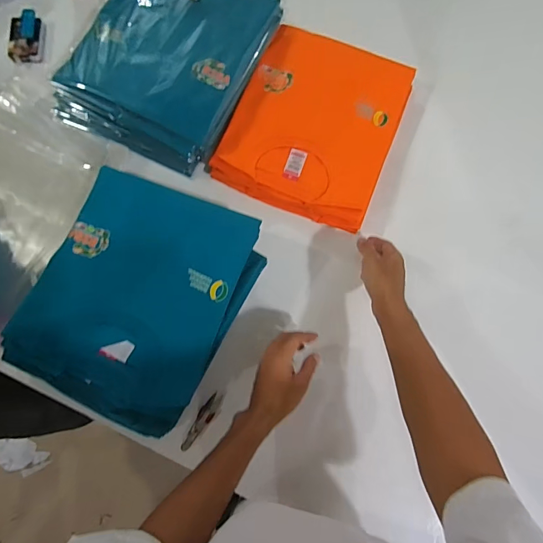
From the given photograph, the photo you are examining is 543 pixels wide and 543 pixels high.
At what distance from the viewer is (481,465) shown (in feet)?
1.286

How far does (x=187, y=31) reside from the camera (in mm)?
704

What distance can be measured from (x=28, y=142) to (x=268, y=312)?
1.778 ft

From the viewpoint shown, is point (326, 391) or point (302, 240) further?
point (302, 240)

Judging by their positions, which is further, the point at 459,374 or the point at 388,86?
the point at 459,374

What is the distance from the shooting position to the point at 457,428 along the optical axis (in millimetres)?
421

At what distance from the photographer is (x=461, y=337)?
1.105 m

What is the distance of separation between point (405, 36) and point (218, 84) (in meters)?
0.411

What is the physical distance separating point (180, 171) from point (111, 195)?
0.484 ft

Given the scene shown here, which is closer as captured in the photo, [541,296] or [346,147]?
[346,147]

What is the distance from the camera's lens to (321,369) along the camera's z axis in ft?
2.112

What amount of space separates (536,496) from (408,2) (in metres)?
1.196

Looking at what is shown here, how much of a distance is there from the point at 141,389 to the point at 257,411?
192 mm

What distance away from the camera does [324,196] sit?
0.681 meters

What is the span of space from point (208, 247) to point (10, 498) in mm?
1524

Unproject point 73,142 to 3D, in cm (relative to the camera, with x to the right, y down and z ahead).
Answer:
(-36.5, -23.5, 74.1)

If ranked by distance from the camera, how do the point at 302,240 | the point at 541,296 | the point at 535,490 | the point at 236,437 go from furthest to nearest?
the point at 541,296
the point at 535,490
the point at 302,240
the point at 236,437

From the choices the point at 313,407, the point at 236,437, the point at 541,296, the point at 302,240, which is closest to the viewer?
the point at 236,437

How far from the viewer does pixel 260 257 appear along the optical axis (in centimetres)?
61.6

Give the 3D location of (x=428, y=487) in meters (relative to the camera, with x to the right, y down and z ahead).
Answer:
(0.176, 0.243, 0.412)

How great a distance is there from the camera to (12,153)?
0.742 m

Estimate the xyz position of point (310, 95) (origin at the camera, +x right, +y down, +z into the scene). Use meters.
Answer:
(0.073, -0.318, 0.730)

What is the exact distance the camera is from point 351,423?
63.4cm
